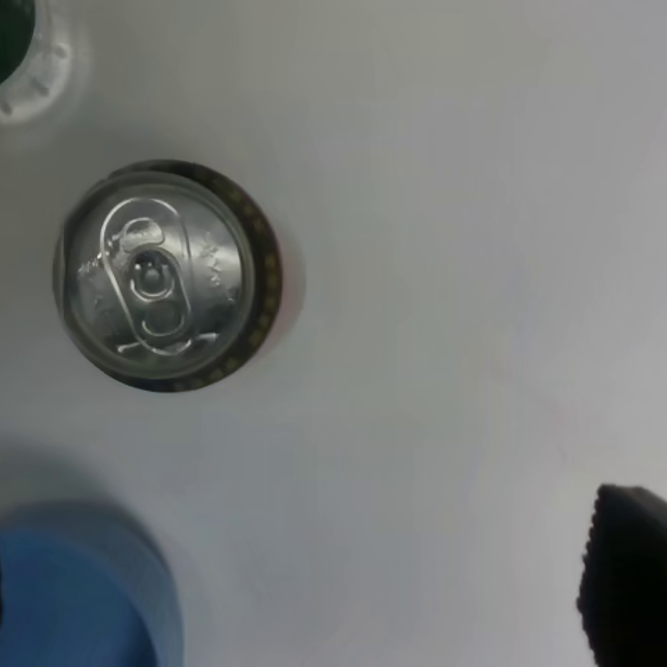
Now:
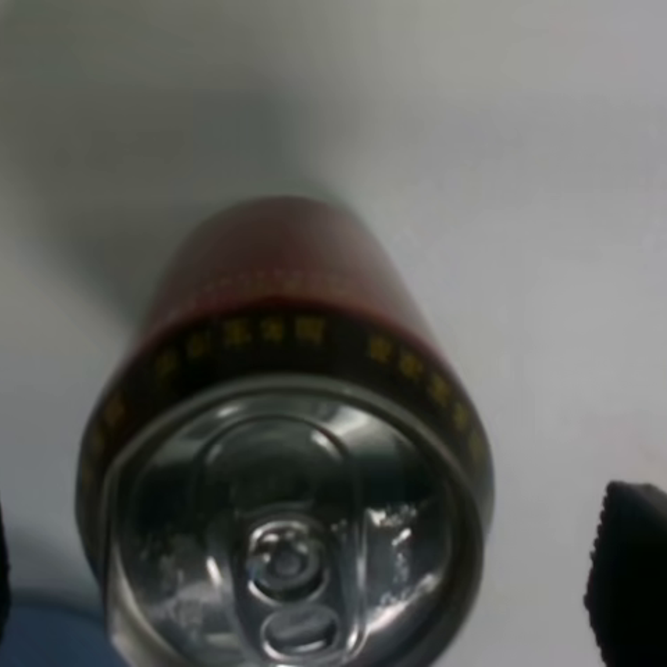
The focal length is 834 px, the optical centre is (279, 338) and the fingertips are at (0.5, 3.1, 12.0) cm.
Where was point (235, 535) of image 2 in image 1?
[123, 262]
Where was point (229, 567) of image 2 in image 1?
[121, 279]
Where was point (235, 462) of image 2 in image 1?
[123, 223]
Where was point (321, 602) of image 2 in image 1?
[172, 298]
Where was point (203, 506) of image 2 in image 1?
[108, 248]
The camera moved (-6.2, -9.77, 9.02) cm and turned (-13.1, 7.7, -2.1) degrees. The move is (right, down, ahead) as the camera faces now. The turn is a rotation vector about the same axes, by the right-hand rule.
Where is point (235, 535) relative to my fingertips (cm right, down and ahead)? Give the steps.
Same point in image 1: (123, 262)
Lens distortion: small
Corrected for the turn = (123, 262) rotated by (13.1, -7.7, 2.1) degrees = (-2, 47)
Parallax in y = 47 - 535 = -488 px
Pixels from centre = 47 - 338 = -291 px
Depth = (focal length * move down - pixels from centre * move ahead) / parallax = (834 * (-9.77) - (-291) * 9.02) / (-488) = (-8148.18 - (-2624.82)) / (-488) = -5523.36 / (-488) = 11.3 cm
Right of the camera = (x - centre x) * depth / focal length = (235 - 279) * 11.3 / 834 = -0.6 cm
Down from the camera = (y - centre y) * depth / focal length = (535 - 338) * 11.3 / 834 = 2.7 cm
From the fingertips = (right, down, depth) - fingertips = (-0.6, 2.7, 11.3) - (0.5, 3.1, 12.0) = (-1.1, -0.4, -0.7) cm
Between the fingers? yes
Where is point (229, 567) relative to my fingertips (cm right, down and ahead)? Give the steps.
Same point in image 1: (121, 279)
Lens distortion: small
Corrected for the turn = (121, 279) rotated by (13.1, -7.7, 2.1) degrees = (-3, 66)
Parallax in y = 66 - 567 = -501 px
Pixels from centre = 66 - 338 = -272 px
Depth = (focal length * move down - pixels from centre * move ahead) / parallax = (834 * (-9.77) - (-272) * 9.02) / (-501) = (-8148.18 - (-2453.44)) / (-501) = -5694.74 / (-501) = 11.4 cm
Right of the camera = (x - centre x) * depth / focal length = (229 - 279) * 11.4 / 834 = -0.7 cm
Down from the camera = (y - centre y) * depth / focal length = (567 - 338) * 11.4 / 834 = 3.1 cm
From the fingertips = (right, down, depth) - fingertips = (-0.7, 3.1, 11.4) - (0.5, 3.1, 12.0) = (-1.2, 0.0, -0.6) cm
Between the fingers? yes
